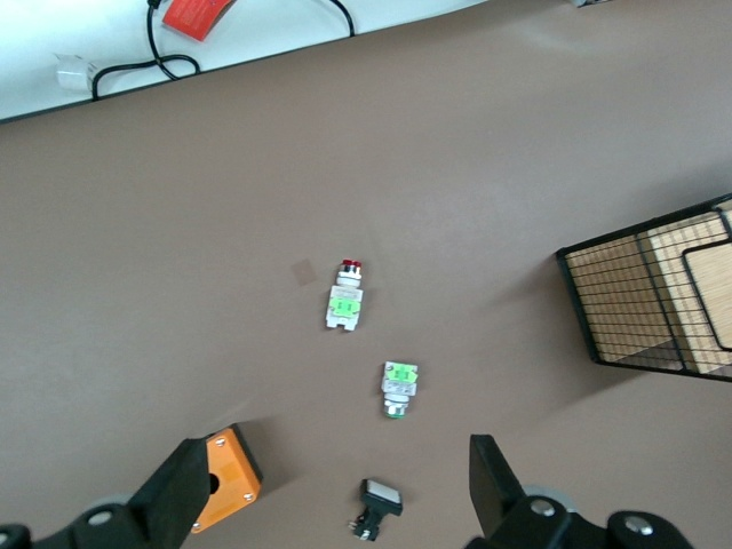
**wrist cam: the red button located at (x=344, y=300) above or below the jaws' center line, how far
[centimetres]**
up: 0.6 centimetres

